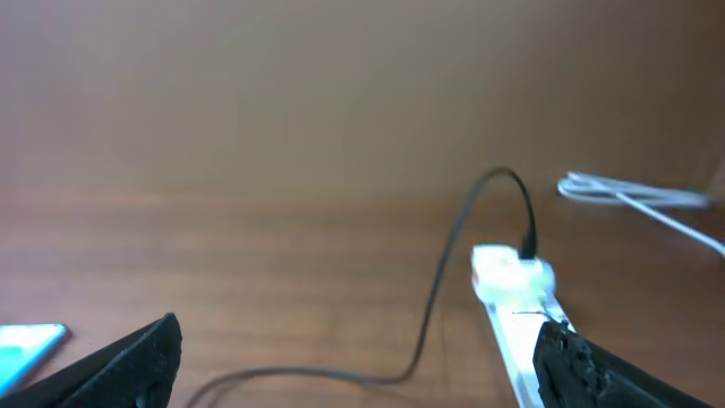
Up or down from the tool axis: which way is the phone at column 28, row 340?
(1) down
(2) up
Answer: 1
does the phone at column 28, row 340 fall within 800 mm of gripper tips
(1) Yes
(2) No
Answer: 1
